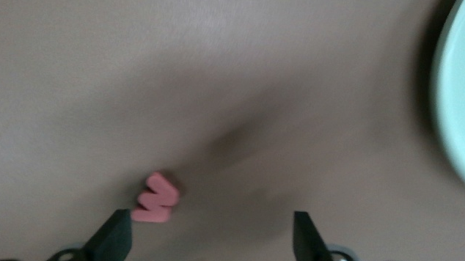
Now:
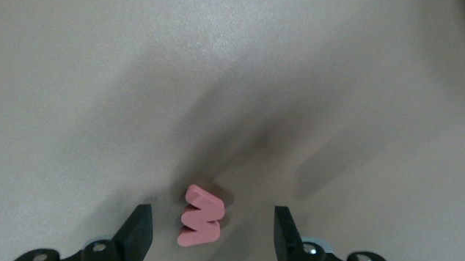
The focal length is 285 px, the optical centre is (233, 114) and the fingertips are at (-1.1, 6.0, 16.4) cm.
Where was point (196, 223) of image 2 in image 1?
[150, 204]
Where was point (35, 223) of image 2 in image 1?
[10, 170]
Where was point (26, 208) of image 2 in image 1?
[6, 155]
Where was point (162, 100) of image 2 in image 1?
[150, 96]
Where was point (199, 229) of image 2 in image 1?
[152, 210]
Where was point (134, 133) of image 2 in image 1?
[118, 118]
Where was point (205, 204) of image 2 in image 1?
[162, 190]
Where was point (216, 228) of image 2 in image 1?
[167, 211]
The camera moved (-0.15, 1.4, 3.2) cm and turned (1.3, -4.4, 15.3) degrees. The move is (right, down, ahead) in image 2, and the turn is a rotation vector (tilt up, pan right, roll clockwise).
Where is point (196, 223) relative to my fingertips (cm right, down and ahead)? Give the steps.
In image 1: (150, 204)
Lens distortion: small
With the camera's turn undone = (150, 204) rotated by (-1.3, 4.4, -15.3) degrees = (200, 225)
Shift in x = 200 - 196 = 4 px, too small to triangulate
Depth by eye ≈ 16.5 cm
Right of the camera = (x - centre x) * depth / focal length = (196 - 233) * 16.5 / 285 = -2.1 cm
Down from the camera = (y - centre y) * depth / focal length = (223 - 114) * 16.5 / 285 = 6.3 cm
Offset = (right, down, depth) - fingertips = (-2.1, 6.3, 16.5) - (-1.1, 6.0, 16.4) = (-1.0, 0.3, 0.1) cm
Is that point where the fingertips would close? yes
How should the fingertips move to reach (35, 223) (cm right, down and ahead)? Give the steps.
In image 1: (10, 170)
Lens distortion: small
With the camera's turn undone = (10, 170) rotated by (-1.3, 4.4, -15.3) degrees = (64, 225)
Shift in x = 64 - 35 = 29 px
Pixels from centre = 64 - 233 = -169 px
Depth = (focal length * move right - pixels from centre * move ahead) / shift = (285 * (-0.15) - (-169) * 3.2) / 29 = (-42.75 - (-540.8)) / 29 = 498.05 / 29 = 17.2 cm
Right of the camera ≈ -12.1 cm
Down from the camera ≈ 6.7 cm
Offset = (right, down, depth) - fingertips = (-12.1, 6.7, 17.2) - (-1.1, 6.0, 16.4) = (-11.0, 0.7, 0.8) cm
Is that point where the fingertips would close? no
